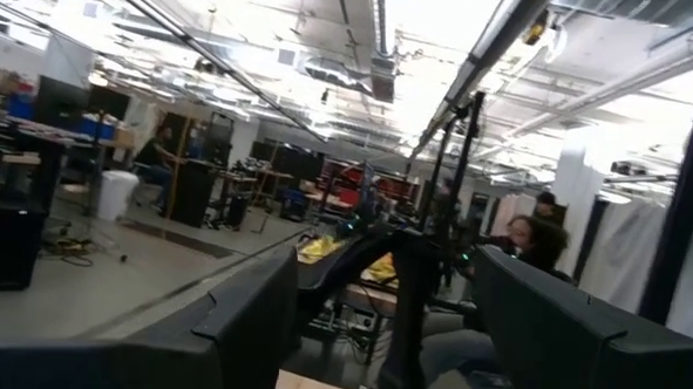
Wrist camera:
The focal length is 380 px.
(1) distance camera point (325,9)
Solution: 4.15 m
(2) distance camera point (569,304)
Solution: 0.07 m
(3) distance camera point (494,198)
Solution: 5.20 m
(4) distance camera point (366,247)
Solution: 0.56 m
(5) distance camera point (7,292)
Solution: 2.67 m
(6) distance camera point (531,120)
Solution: 4.83 m
